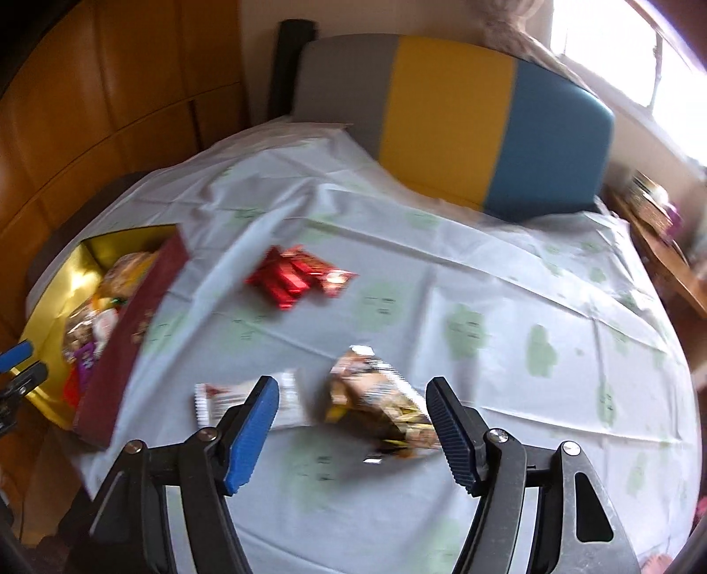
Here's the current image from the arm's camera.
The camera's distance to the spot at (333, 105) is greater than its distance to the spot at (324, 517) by 596 millimetres.
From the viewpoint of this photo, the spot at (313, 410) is 208 millimetres away.
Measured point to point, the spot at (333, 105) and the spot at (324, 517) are 1047 millimetres apart.
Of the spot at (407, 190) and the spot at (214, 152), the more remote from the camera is the spot at (407, 190).
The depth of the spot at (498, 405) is 214 millimetres.
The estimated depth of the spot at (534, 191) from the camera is 649 millimetres.
